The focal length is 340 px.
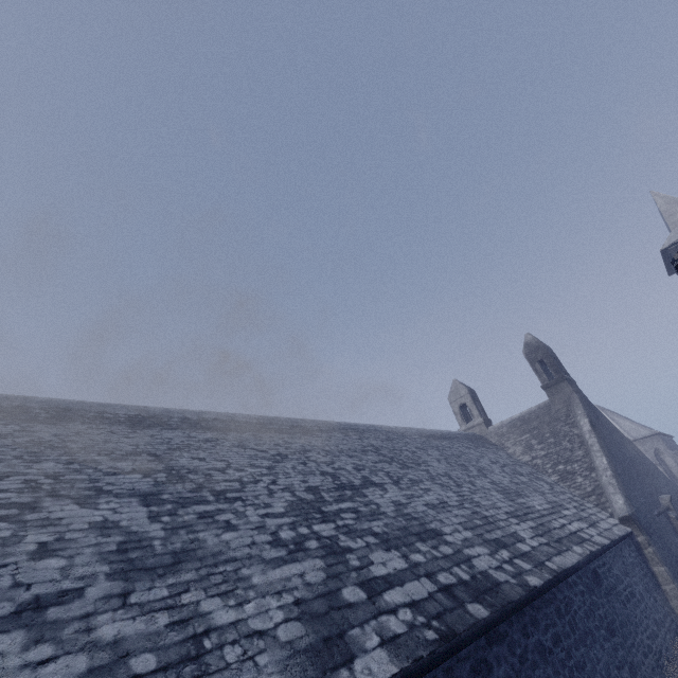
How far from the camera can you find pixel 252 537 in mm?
5414

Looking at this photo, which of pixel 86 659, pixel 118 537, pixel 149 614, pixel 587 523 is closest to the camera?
pixel 86 659

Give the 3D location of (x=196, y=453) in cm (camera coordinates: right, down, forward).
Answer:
(-346, 279, 824)

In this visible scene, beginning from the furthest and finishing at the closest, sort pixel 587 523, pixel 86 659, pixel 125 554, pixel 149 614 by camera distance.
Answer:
pixel 587 523 → pixel 125 554 → pixel 149 614 → pixel 86 659

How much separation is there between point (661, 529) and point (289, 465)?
15084mm

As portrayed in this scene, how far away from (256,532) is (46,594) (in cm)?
271

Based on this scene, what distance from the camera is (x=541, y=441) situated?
1739cm

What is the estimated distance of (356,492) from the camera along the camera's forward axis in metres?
8.18

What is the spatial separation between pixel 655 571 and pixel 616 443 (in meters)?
8.21

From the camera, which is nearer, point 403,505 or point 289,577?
point 289,577

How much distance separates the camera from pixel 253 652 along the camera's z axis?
3.49m

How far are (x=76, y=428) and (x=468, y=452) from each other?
14771 mm

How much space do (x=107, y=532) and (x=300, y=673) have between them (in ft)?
10.5

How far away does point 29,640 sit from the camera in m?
3.05

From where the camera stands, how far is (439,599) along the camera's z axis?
5082 millimetres

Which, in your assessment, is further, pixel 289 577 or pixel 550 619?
pixel 550 619

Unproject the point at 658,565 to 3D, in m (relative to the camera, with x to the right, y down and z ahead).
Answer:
(9.83, 6.96, 10.44)

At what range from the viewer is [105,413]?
9.09m

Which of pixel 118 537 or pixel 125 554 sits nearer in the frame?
pixel 125 554

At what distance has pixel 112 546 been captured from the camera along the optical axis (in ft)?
14.7

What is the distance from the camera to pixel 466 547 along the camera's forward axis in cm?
688

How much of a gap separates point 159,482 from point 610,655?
950cm

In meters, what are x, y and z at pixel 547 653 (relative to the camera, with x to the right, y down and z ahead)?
(3.45, 5.20, 5.61)
